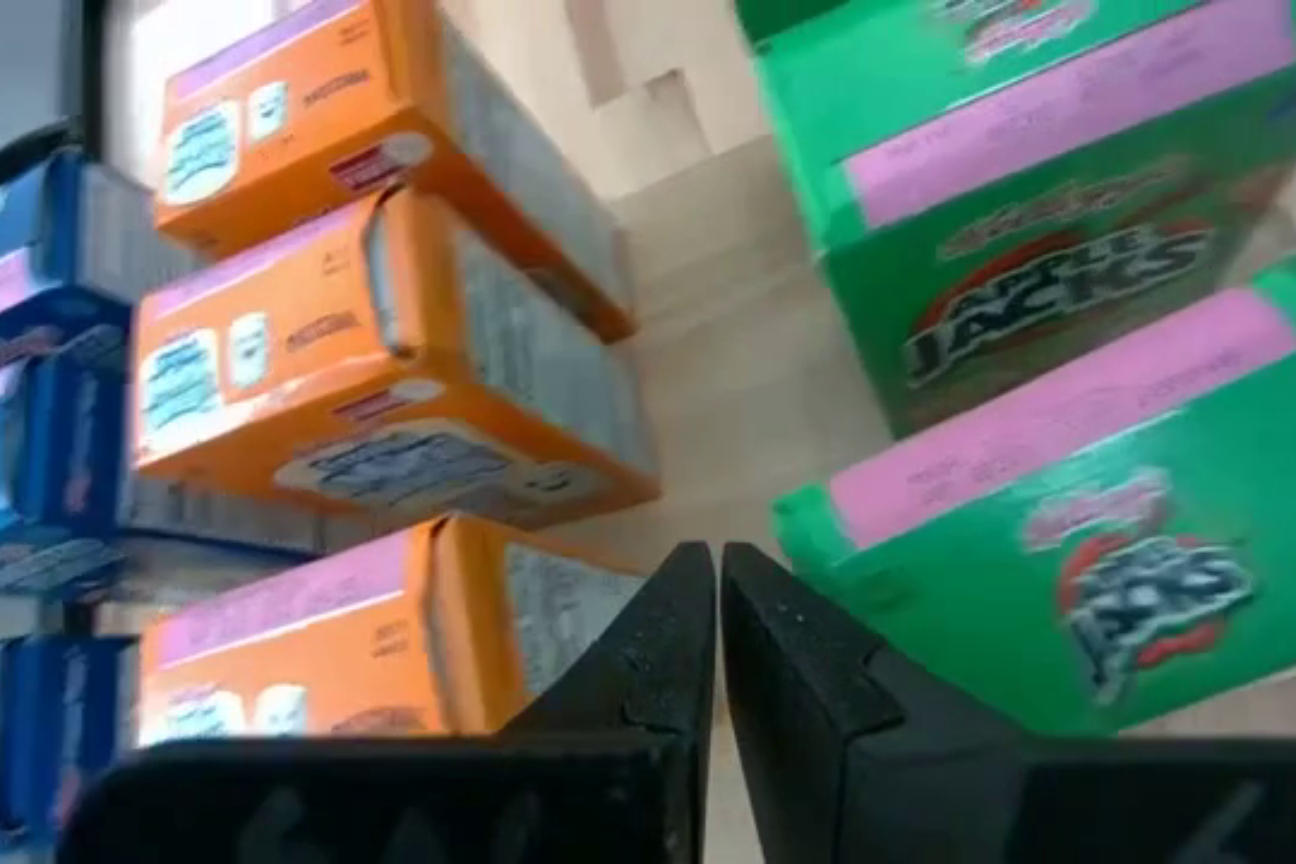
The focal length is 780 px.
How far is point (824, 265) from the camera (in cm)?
11.7
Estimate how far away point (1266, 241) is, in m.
0.20
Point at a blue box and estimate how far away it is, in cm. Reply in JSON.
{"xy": [22, 279], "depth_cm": 18.9}
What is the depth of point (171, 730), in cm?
13.1
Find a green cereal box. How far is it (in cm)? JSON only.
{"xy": [1114, 543], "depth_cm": 8.9}
